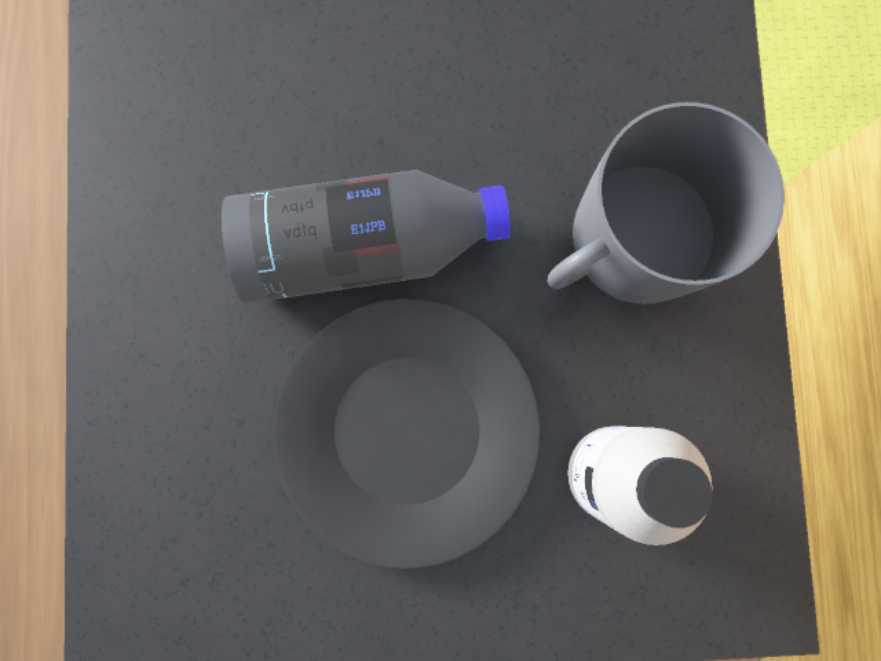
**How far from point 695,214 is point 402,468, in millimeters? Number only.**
233

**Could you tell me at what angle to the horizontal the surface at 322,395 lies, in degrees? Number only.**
25

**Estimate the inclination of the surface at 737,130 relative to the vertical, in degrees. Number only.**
1

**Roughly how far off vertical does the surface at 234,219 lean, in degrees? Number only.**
72

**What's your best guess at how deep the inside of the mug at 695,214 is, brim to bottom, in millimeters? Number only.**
83

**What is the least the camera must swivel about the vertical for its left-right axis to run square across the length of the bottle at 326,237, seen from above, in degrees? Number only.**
77

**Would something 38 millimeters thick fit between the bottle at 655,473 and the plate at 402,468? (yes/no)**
No

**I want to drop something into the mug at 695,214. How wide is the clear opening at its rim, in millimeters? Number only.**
89

